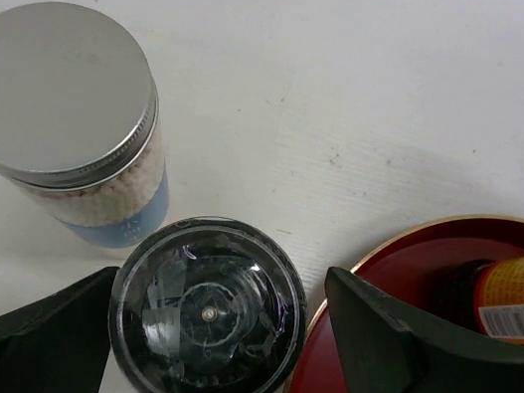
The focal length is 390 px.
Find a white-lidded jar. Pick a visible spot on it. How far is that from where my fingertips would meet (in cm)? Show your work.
Where the fingertips would meet: pixel (222, 276), depth ≈ 14.9 cm
White-lidded jar: pixel (54, 100), depth ≈ 11.4 cm
Forward = object depth - fingertip depth = 11.4 - 14.9 = -3.5 cm
Right of the fingertips ≈ -4.9 cm
Down from the fingertips ≈ -5.6 cm
Distance = sqrt(forward^2 + right^2 + down^2) = sqrt((-3.5)^2 + (-4.9)^2 + (-5.6)^2) = 8.2 cm
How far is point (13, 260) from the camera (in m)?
0.24
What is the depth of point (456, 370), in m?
0.06
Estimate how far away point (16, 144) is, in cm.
11.0
